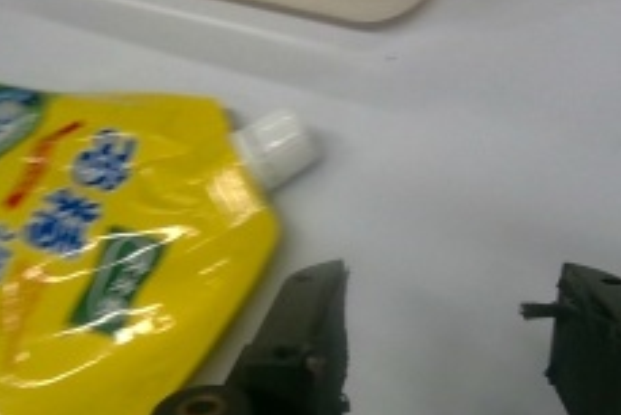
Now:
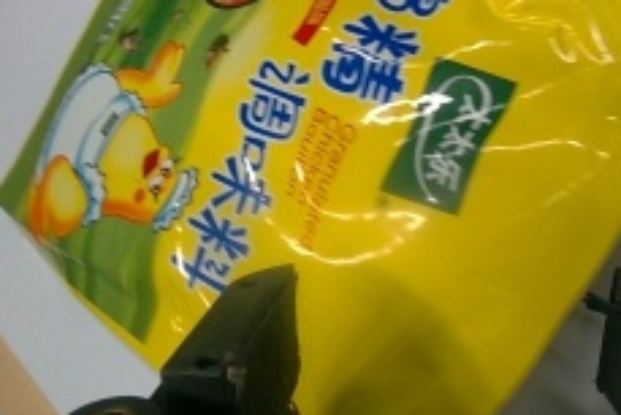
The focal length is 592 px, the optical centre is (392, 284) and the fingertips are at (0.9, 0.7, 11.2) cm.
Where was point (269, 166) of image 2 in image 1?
out of view
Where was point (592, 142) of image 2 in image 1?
[211, 284]
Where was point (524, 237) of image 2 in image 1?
[166, 356]
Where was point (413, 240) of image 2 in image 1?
[90, 362]
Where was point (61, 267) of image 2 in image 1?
out of view
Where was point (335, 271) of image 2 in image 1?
[31, 389]
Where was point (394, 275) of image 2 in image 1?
[75, 391]
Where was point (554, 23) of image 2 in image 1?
[196, 203]
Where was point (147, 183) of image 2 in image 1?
out of view
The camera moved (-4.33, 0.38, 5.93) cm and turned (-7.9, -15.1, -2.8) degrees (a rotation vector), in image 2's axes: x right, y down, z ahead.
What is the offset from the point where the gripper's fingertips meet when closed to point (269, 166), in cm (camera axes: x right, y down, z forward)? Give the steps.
In image 1: out of view, so can't triangulate
Depth ≈ 14.1 cm
Right of the camera = (x − centre x) × depth ÷ focal length = (269 − 392) × 14.1 ÷ 592 = -2.9 cm
Down from the camera = (y − centre y) × depth ÷ focal length = (166 − 284) × 14.1 ÷ 592 = -2.8 cm
From the fingertips = (right, down, depth) − fingertips = (-2.9, -2.8, 14.1) − (0.9, 0.7, 11.2) = (-3.8, -3.5, 2.9) cm
Between the fingers? no
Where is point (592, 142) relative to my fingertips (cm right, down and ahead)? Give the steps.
In image 1: (211, 284)
Lens distortion: small
Without the rotation = (211, 284) rotated by (7.9, 15.1, 2.8) degrees = (374, 198)
Parallax in x = 374 − 592 = -218 px
Pixels from centre = 374 − 392 = -18 px
Depth = (focal length × move right − pixels from centre × move ahead) ÷ parallax = (592 × (-4.33) − (-18) × 5.93) ÷ (-218) = (-2563.36 − (-106.74)) ÷ (-218) = -2456.62 ÷ (-218) = 11.3 cm
Right of the camera = (x − centre x) × depth ÷ focal length = (592 − 392) × 11.3 ÷ 592 = 3.8 cm
Down from the camera = (y − centre y) × depth ÷ focal length = (142 − 284) × 11.3 ÷ 592 = -2.7 cm
From the fingertips = (right, down, depth) − fingertips = (3.8, -2.7, 11.3) − (0.9, 0.7, 11.2) = (2.9, -3.4, 0.1) cm
Between the fingers? no
